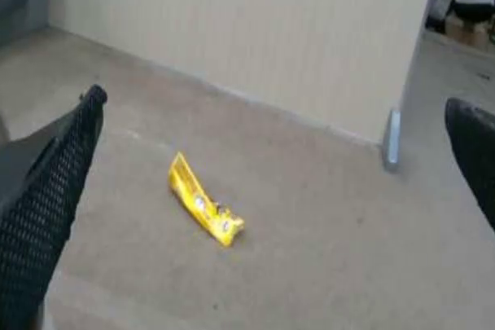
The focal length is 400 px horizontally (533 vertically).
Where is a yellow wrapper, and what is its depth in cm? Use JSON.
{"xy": [221, 223], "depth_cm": 77.2}
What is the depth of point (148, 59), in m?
1.38
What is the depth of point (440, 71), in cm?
248.3
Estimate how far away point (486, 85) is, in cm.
252.3
